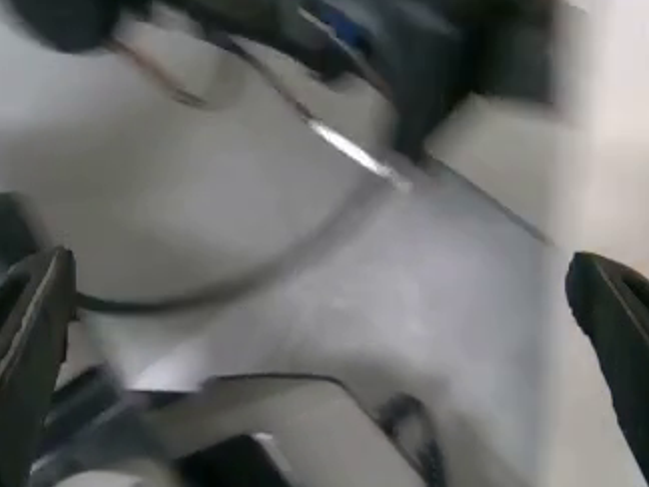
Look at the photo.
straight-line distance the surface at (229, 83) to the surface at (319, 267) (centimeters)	36.4
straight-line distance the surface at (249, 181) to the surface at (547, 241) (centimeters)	38.6
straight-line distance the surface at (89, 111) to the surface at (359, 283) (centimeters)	47.9
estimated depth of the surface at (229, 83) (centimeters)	78.4
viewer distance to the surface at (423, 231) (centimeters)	102.9
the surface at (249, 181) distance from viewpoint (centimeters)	88.7
